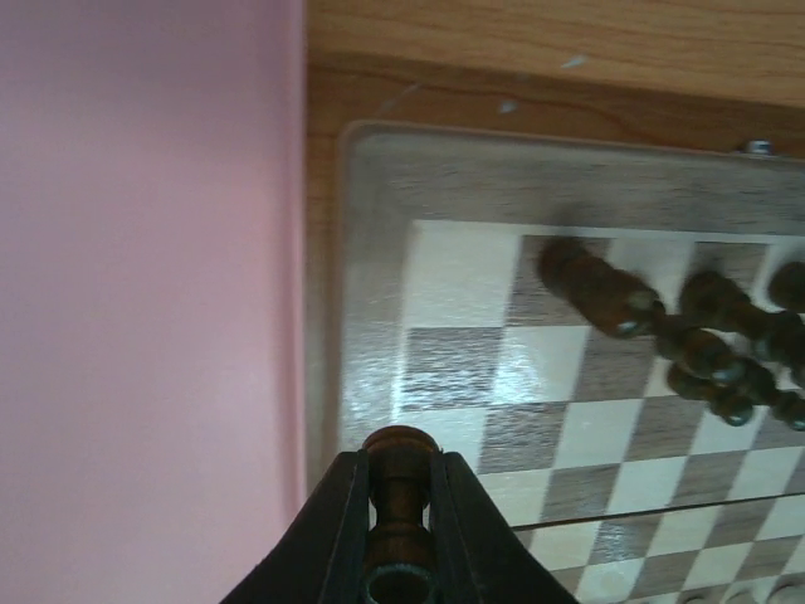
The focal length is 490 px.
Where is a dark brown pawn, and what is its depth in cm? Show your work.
Pixel: (608, 295)
Endpoints: (581, 313), (612, 267)
Apparent size = √((612 − 581)² + (313 − 267)²) = 55 px
Real size ≈ 1.4 cm
Depth = focal length × real size ÷ apparent size = 490 × 1.4 ÷ 55 = 12.5 cm
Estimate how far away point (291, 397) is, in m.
0.171
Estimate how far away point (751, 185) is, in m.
0.152
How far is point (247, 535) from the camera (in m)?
0.195
